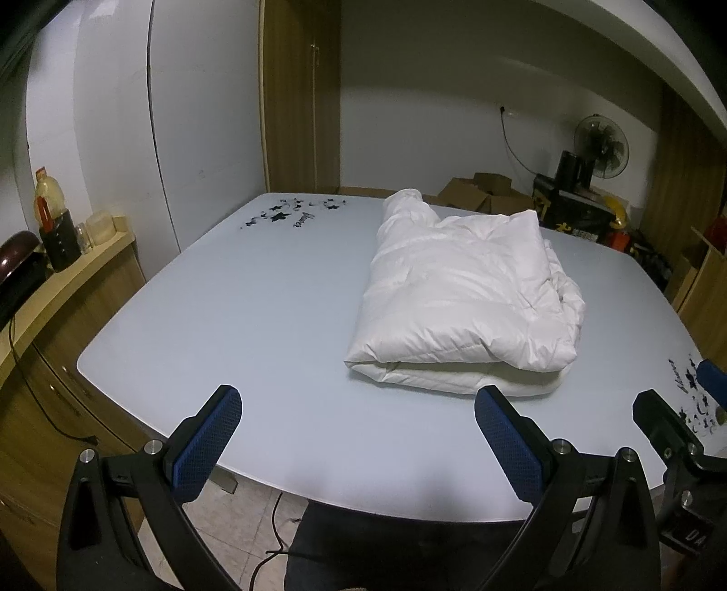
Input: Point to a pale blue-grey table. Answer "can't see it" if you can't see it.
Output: (255,318)
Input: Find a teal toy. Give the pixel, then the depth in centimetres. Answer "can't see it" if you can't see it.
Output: can't see it
